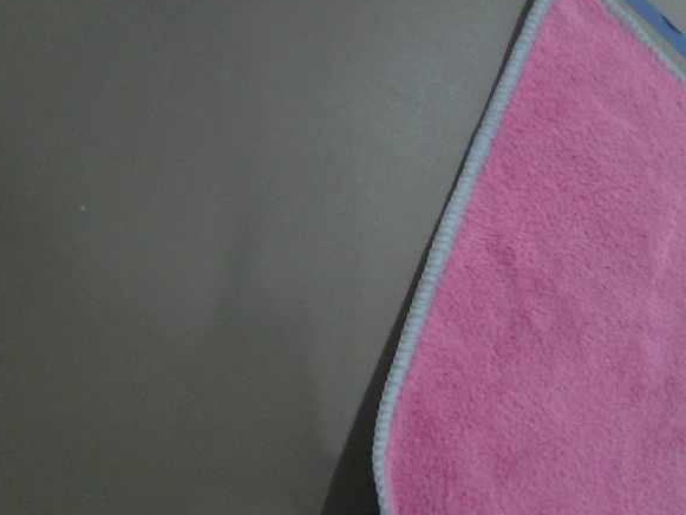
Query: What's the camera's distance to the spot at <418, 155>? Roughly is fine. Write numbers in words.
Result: Nineteen centimetres
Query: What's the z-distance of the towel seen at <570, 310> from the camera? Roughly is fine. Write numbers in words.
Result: Twenty centimetres
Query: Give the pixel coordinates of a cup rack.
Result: Not in view
